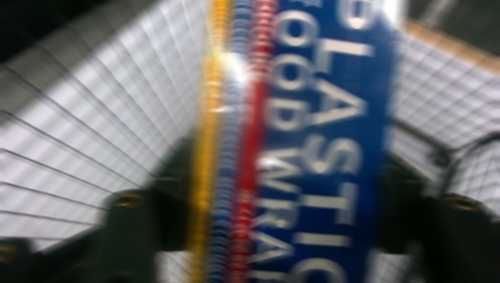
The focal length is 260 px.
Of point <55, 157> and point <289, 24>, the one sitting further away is point <55, 157>.
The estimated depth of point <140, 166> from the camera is 19.9 centimeters.
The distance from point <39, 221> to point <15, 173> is 4.0 centimeters.
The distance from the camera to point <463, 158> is 22.1 centimeters.
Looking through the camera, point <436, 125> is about 22.8 centimeters away.
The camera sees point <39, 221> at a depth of 14.5 centimeters.
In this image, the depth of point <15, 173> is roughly 12.0 centimeters.
